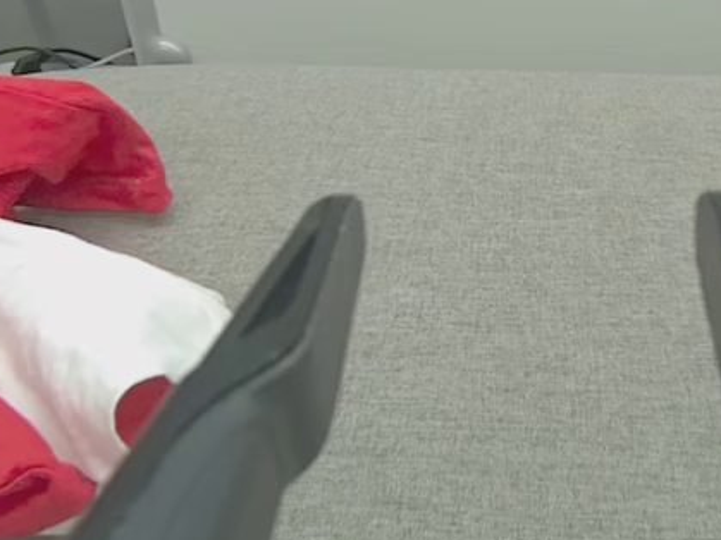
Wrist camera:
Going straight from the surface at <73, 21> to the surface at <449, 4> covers 0.910 meters.
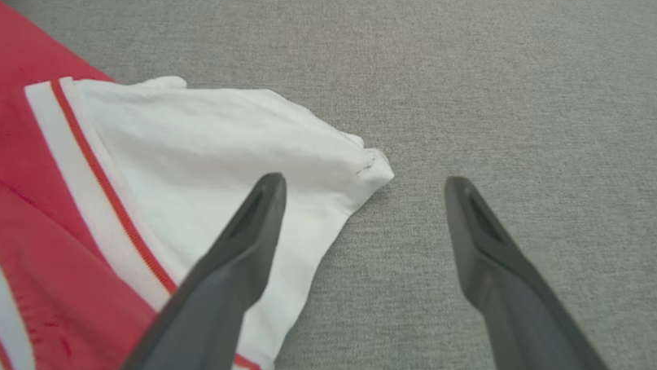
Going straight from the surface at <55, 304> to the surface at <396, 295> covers 0.117 meters.
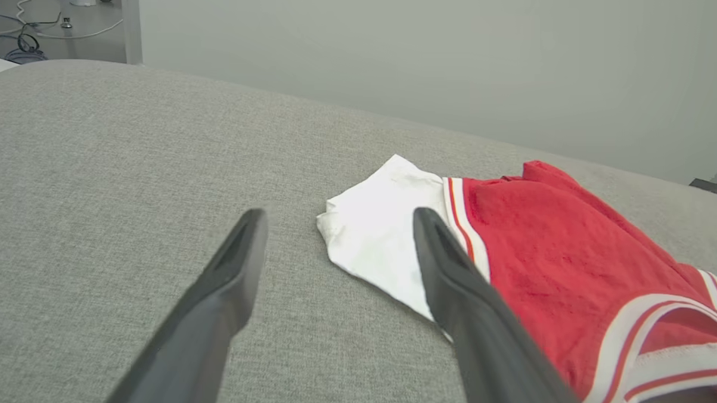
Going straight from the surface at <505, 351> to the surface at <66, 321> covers 0.193 meters.
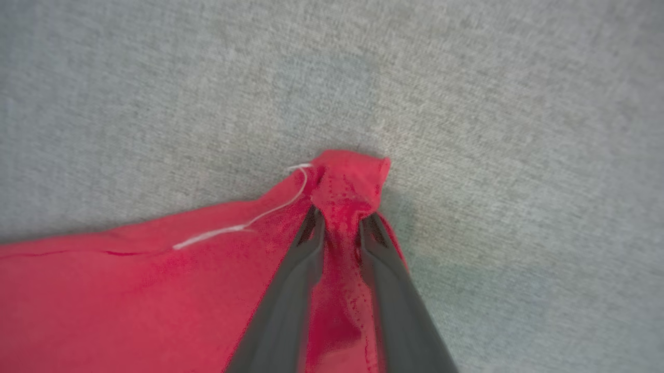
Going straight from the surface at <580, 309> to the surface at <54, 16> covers 0.233 meters.
